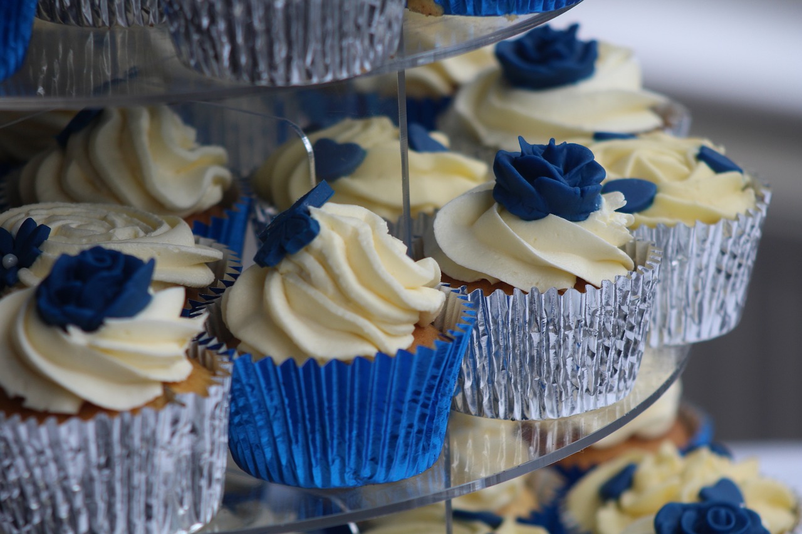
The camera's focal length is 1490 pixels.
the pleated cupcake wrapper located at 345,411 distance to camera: 38.7 cm
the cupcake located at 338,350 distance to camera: 38.0 cm
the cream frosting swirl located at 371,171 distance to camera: 47.7 cm
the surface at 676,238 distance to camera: 47.1 cm
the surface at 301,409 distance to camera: 38.7 cm
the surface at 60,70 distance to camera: 37.8 cm
